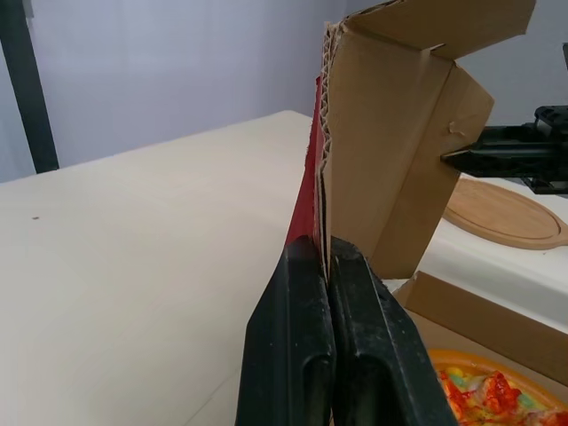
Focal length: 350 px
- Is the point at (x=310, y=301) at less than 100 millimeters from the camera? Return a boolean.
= True
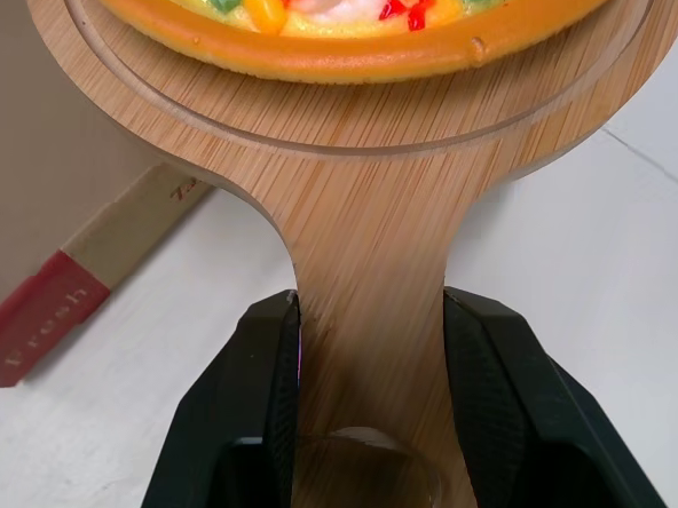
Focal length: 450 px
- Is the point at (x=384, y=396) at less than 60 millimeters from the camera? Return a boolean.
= False
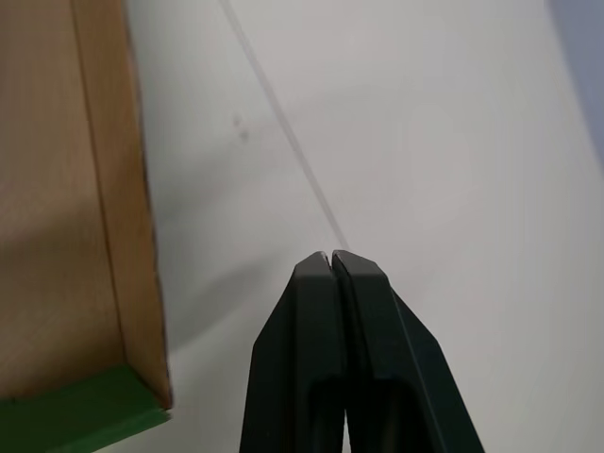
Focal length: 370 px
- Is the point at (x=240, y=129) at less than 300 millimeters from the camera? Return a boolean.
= True
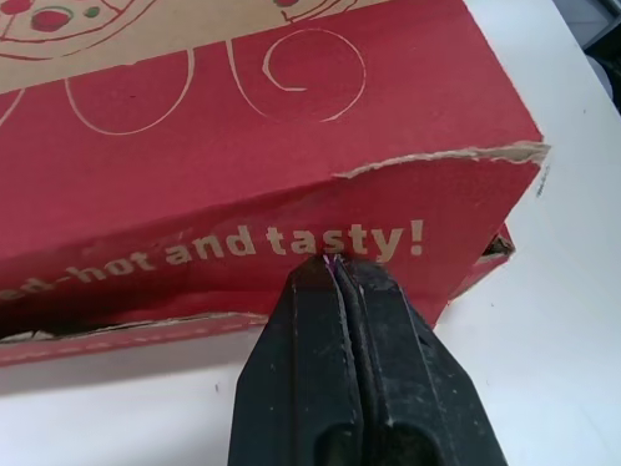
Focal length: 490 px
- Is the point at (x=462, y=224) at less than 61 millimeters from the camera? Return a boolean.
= False
